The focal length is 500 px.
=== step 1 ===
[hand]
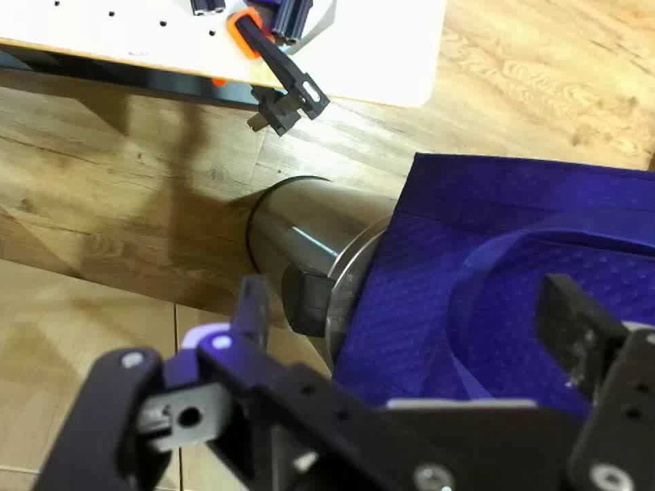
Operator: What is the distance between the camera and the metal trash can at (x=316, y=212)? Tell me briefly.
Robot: 849 millimetres from the camera.
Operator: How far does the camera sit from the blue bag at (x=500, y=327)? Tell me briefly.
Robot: About 443 millimetres from the camera.
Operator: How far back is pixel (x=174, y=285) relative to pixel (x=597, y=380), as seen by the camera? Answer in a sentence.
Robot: My estimate is 1052 millimetres.
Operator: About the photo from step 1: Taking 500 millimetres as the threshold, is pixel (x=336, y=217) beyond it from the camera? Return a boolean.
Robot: True
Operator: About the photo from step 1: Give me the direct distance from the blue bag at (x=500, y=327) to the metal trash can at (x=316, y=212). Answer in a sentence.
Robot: It comes to 459 millimetres.
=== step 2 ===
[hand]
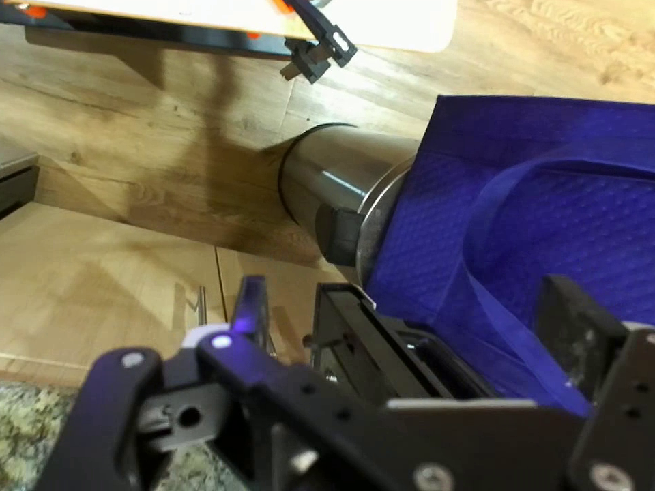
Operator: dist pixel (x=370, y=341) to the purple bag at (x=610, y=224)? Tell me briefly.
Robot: Approximately 236 millimetres.
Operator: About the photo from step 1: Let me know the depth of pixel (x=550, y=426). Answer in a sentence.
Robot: It's about 92 millimetres away.
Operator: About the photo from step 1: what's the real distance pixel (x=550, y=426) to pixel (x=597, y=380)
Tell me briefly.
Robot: About 49 millimetres apart.
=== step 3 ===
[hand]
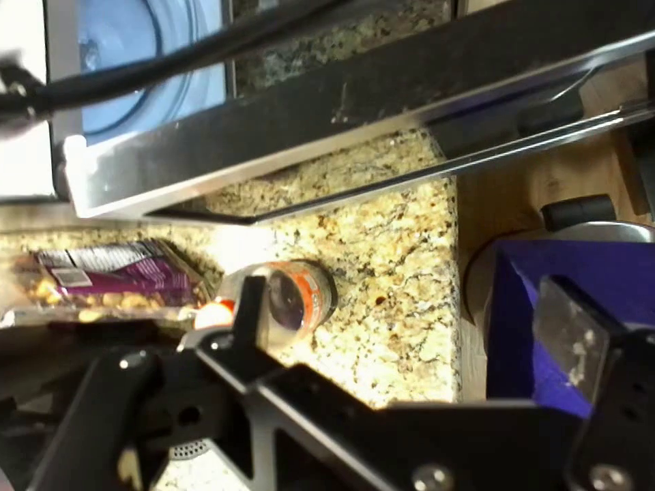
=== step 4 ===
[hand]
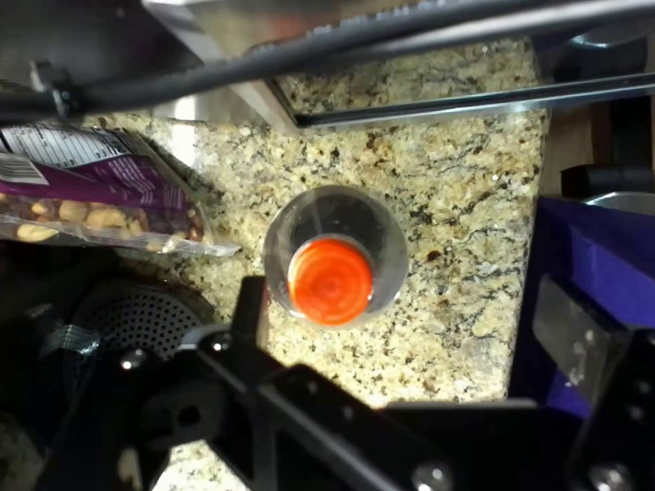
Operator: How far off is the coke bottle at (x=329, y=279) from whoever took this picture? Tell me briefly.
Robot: Roughly 166 millimetres.
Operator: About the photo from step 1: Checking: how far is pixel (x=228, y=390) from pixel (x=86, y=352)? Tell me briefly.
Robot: Roughly 704 millimetres.
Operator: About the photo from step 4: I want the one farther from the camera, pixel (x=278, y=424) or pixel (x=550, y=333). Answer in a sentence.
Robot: Pixel (x=550, y=333), it's more distant.
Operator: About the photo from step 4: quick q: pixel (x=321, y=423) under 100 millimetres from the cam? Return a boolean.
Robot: True
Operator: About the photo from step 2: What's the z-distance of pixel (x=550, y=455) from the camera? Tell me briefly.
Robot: Close to 85 millimetres.
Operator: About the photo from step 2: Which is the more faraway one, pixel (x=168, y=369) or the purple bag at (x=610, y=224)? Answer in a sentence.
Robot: The purple bag at (x=610, y=224) sits farther back.
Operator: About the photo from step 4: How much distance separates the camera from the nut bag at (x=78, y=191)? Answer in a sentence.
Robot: The camera is 284 millimetres from the nut bag at (x=78, y=191).
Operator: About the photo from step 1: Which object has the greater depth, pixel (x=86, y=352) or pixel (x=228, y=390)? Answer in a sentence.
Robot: Pixel (x=86, y=352) is further.
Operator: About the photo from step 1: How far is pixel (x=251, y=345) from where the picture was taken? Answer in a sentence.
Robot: Pixel (x=251, y=345) sits about 116 millimetres away.
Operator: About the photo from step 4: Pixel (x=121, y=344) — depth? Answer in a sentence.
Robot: It's about 371 millimetres away.
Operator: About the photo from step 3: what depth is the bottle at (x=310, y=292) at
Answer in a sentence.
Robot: That's 417 millimetres.
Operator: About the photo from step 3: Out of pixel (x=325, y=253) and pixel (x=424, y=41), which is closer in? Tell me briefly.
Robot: pixel (x=424, y=41)
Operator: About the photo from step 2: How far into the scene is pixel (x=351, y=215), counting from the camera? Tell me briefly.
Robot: Roughly 682 millimetres from the viewpoint.
